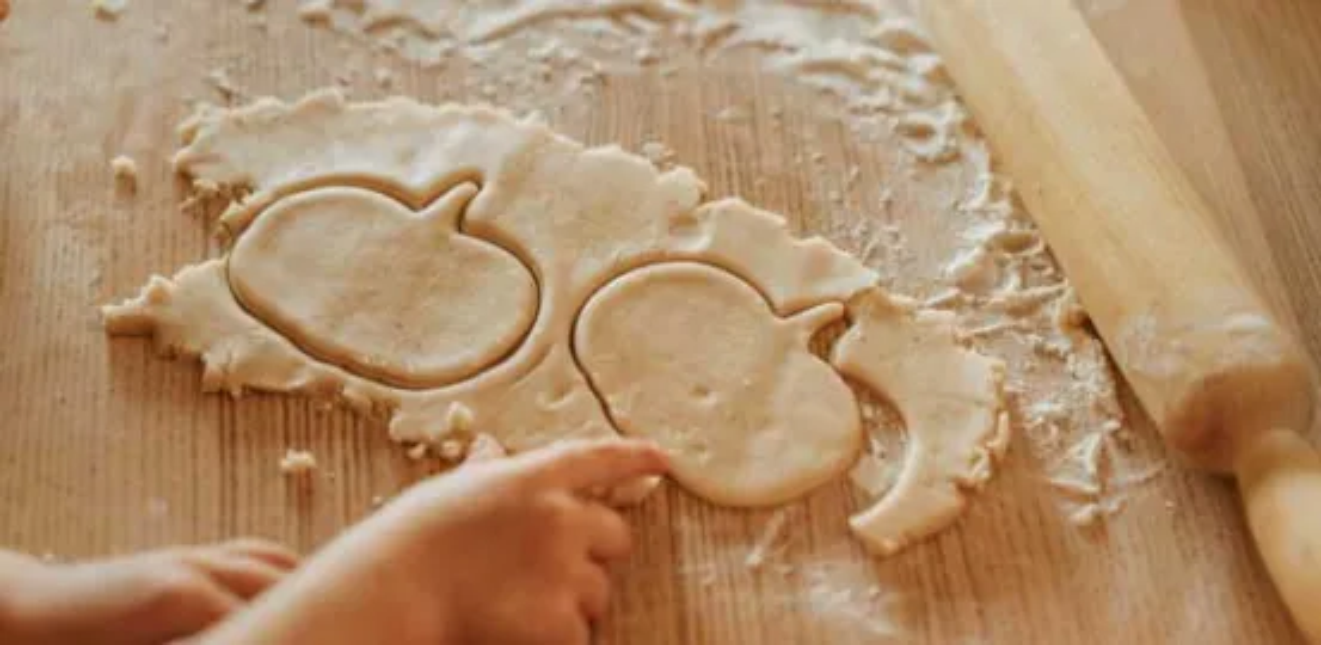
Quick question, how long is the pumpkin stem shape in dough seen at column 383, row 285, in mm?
90mm.
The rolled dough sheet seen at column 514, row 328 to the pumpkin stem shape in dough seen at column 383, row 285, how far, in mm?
42mm.
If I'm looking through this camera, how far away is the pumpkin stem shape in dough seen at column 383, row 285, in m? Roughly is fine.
0.70m.
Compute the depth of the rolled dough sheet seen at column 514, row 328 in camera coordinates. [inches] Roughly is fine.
27in.
